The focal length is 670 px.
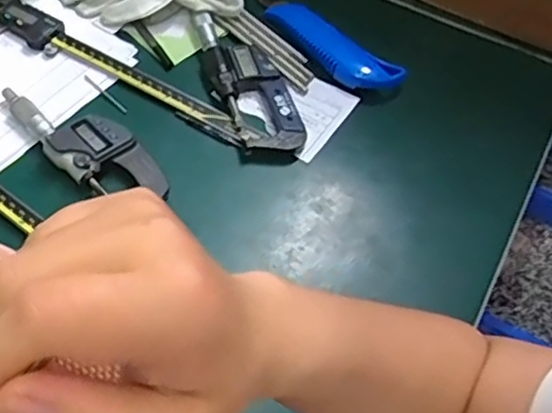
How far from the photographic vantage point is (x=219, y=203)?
0.480 meters

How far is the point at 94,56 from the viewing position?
539 mm

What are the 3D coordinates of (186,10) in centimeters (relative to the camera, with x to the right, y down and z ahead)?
(-7.6, -17.0, 56.7)

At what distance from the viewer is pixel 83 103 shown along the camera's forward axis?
51.8 centimetres

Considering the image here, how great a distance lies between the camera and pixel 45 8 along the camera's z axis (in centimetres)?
56.7

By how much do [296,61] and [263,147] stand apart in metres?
0.096

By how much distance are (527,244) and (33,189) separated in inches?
35.31

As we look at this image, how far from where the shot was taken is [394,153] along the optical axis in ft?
1.767

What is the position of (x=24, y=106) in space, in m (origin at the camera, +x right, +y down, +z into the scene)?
(-0.192, -0.077, 0.493)

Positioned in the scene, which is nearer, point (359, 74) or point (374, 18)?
point (359, 74)

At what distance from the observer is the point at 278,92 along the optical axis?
53.2 centimetres

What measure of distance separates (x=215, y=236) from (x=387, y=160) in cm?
15.3

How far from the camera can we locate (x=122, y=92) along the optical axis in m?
0.528

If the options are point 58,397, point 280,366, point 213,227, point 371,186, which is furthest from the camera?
point 371,186

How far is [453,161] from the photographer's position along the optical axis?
21.28 inches

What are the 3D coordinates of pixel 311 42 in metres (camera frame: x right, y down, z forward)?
(0.030, -0.137, 0.563)

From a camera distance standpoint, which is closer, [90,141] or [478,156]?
[90,141]

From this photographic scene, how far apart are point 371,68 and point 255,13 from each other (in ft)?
0.382

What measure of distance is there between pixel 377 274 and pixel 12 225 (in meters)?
0.254

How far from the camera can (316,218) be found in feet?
1.620

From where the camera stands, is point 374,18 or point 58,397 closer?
point 58,397

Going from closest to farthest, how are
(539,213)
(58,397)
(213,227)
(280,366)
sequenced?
(58,397), (280,366), (213,227), (539,213)

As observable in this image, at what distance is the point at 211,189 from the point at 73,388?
316 millimetres
